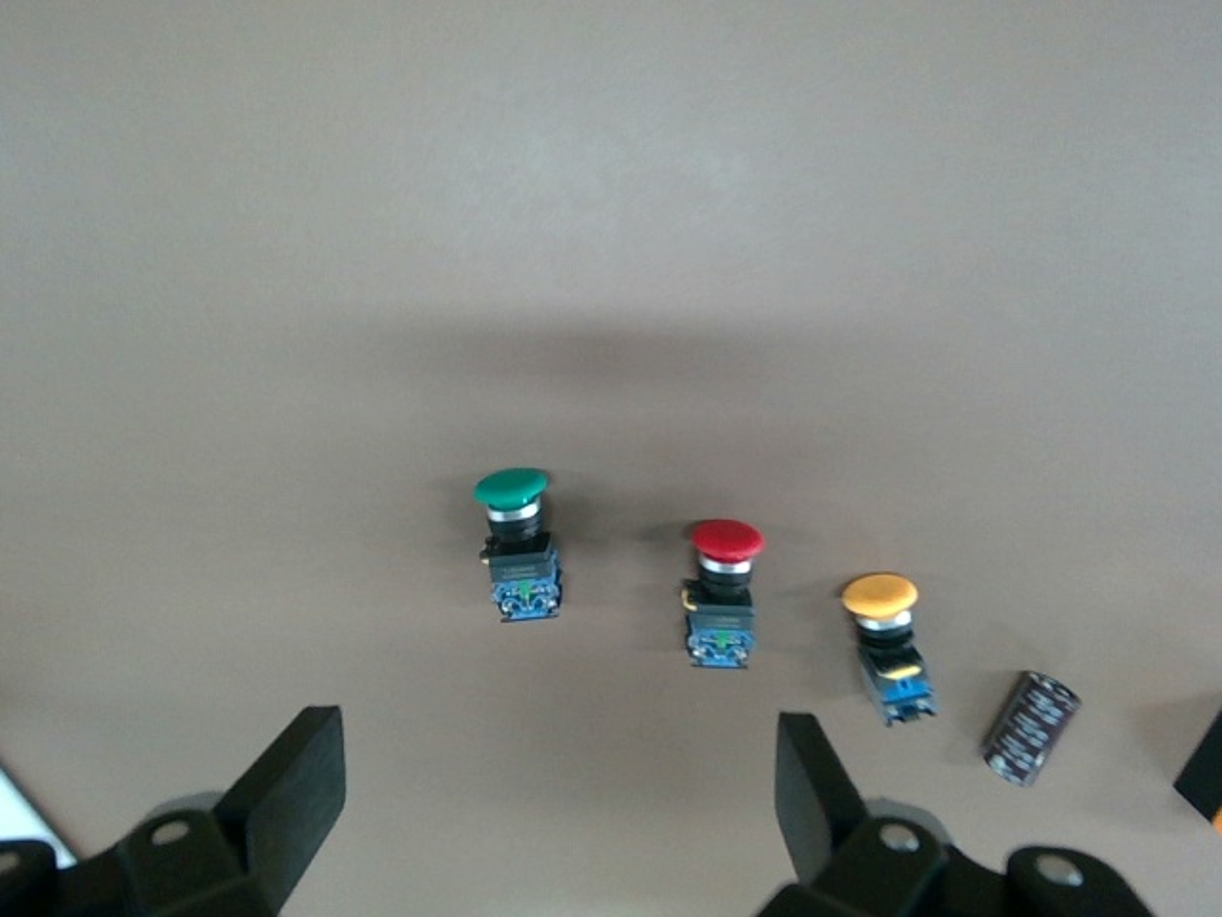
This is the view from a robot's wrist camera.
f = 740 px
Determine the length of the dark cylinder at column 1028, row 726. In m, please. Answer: About 0.066 m
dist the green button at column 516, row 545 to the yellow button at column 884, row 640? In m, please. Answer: About 0.209 m
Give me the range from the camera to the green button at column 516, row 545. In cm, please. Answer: About 39.6 cm
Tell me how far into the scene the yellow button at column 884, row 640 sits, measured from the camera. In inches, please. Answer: About 16.0 in
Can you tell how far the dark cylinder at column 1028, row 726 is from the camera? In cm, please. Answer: About 42.9 cm
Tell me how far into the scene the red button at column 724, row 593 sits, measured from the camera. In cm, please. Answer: About 40.1 cm
